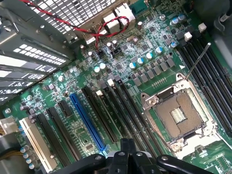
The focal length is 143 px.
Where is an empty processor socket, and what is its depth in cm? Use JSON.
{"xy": [179, 115], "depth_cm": 20.1}
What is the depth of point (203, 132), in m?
0.20
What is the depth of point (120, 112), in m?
0.20
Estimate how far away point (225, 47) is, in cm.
18.5
